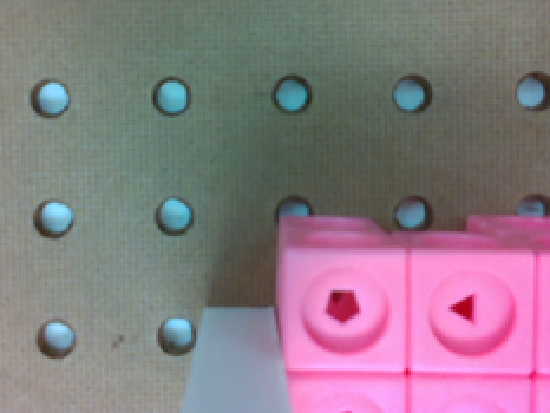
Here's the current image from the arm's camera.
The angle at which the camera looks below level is 83 degrees.
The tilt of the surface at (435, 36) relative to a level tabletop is 0 degrees.
